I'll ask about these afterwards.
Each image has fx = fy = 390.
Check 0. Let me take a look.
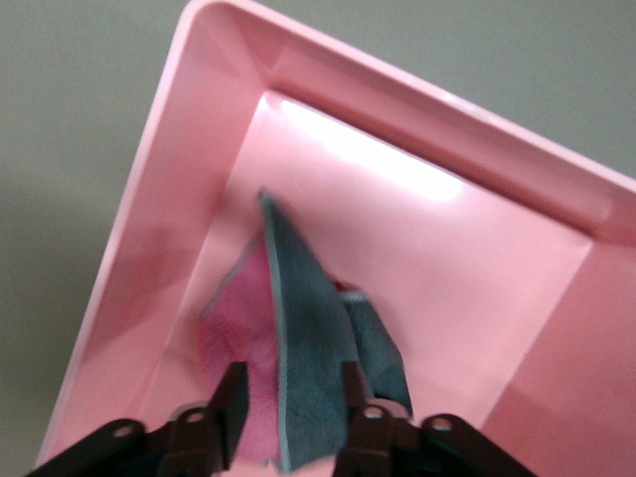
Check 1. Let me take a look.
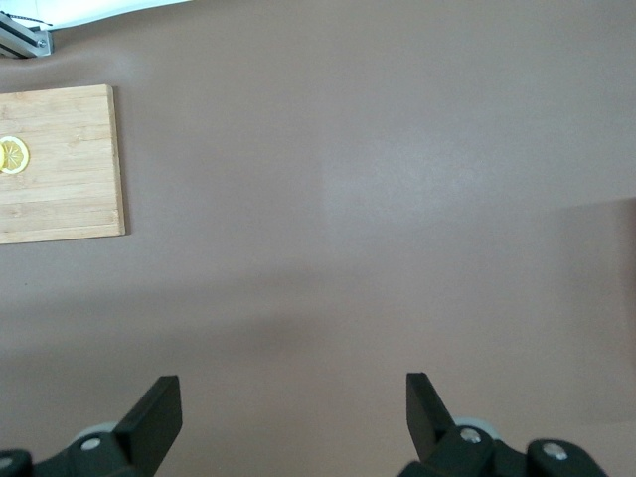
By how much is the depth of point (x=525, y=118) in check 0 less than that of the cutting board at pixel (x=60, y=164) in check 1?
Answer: 15.1 inches
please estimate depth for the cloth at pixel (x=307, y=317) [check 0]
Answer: approximately 8.5 inches
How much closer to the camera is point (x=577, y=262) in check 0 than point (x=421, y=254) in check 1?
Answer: 13.9 inches
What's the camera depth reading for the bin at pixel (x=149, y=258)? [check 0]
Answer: approximately 7.0 inches
